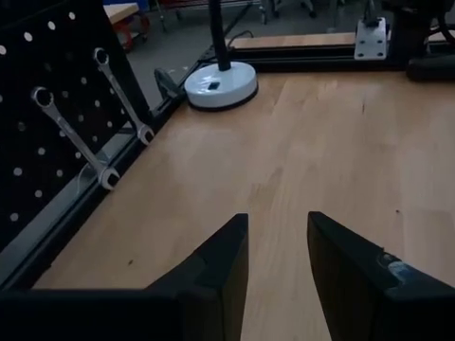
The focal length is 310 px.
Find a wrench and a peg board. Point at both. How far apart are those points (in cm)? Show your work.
Wrench: at (43, 98), depth ≈ 32.0 cm
Peg board: at (22, 43), depth ≈ 29.9 cm
Difference in the image plane ≈ 5.0 cm
Depth difference = 32.0 − 29.9 = 2.1 cm
Straight-line distance = √(difference in the image plane² + depth difference²) = √(5.0² + 2.1²) = 5.4 cm
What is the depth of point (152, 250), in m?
0.317
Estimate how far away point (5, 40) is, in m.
0.285
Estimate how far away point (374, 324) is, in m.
0.061
